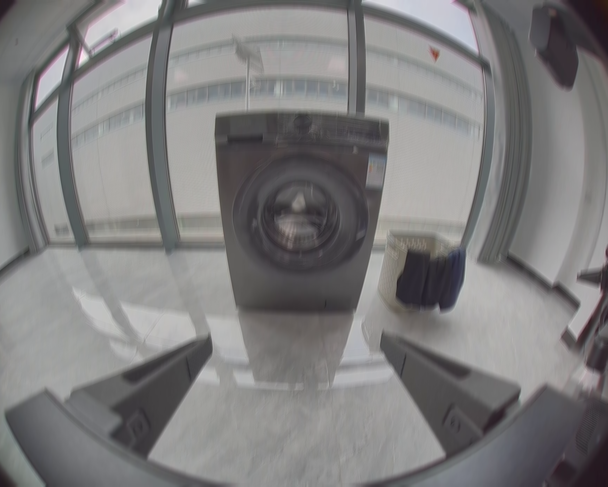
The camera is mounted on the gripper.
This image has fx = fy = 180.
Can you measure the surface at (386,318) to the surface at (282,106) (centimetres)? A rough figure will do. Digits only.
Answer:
146
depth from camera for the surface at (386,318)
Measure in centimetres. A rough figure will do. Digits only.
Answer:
83
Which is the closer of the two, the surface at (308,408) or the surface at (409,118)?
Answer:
surface at (308,408)
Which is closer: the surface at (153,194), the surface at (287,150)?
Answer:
surface at (287,150)
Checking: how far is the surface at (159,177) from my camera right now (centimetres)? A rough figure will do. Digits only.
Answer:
111
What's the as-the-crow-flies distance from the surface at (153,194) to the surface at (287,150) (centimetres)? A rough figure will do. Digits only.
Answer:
125
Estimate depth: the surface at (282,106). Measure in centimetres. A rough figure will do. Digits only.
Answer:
108
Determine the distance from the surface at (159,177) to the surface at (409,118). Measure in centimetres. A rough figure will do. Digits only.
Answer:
201
